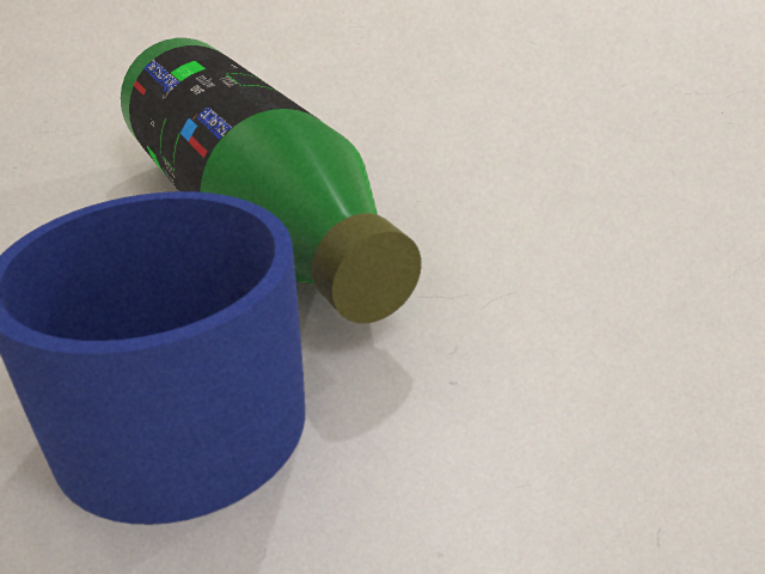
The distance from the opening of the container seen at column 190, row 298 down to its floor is 2.0 in.
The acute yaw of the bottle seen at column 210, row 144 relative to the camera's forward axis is 30 deg.
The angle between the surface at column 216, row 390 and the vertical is 1 deg.
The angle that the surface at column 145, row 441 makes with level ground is 89 deg.
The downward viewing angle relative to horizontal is 34 deg.
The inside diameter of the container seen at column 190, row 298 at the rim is 2.5 in.
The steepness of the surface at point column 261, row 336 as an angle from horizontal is 90 deg.
